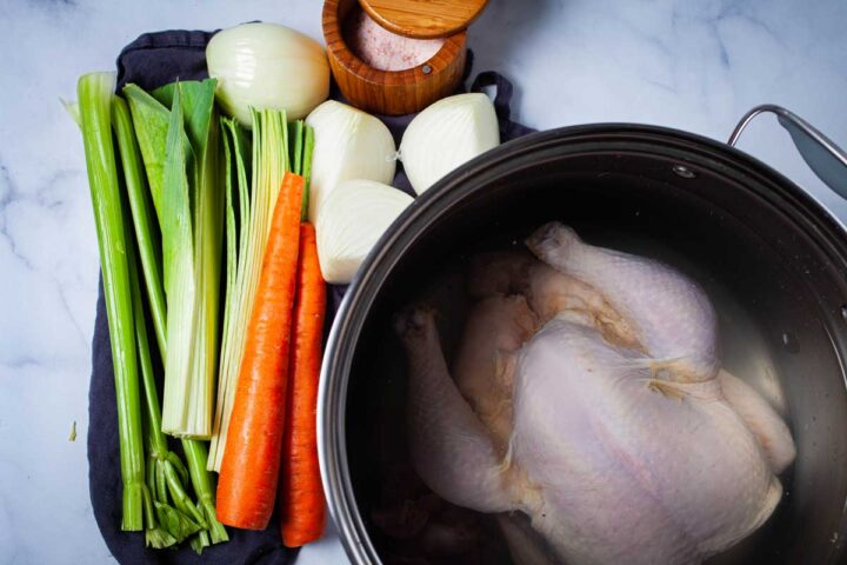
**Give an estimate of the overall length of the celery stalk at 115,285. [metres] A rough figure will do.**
Approx. 0.31 m

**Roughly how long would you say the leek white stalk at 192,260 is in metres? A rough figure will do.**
Approx. 0.23 m

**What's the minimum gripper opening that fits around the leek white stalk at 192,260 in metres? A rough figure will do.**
Approx. 0.04 m

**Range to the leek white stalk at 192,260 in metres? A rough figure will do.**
Approx. 0.64 m

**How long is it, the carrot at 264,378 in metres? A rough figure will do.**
Approx. 0.23 m

